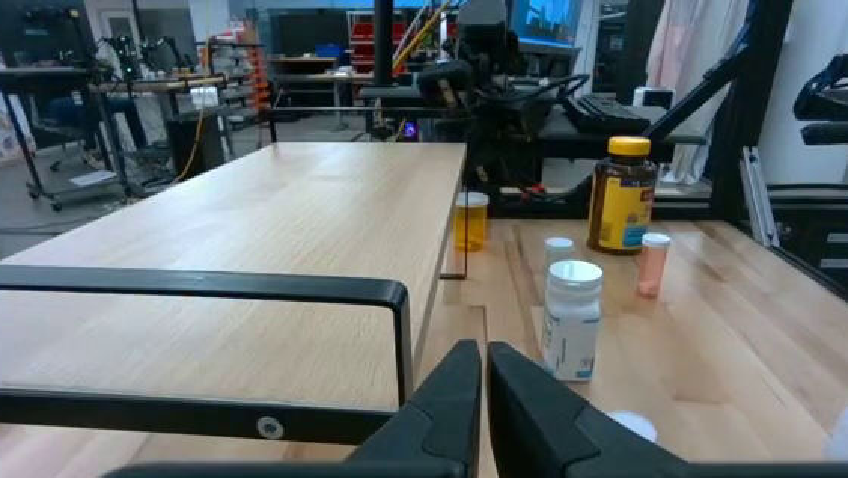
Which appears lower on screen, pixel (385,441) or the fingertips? In the 2D image, pixel (385,441) appears lower than the fingertips.
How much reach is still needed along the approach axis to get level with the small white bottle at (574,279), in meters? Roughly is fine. 0.19 meters more.
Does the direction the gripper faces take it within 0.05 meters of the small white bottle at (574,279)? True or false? False.
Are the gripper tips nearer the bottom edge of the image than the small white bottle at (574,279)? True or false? True.
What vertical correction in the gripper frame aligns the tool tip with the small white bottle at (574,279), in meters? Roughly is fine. It's 0.05 meters down in the gripper's frame.
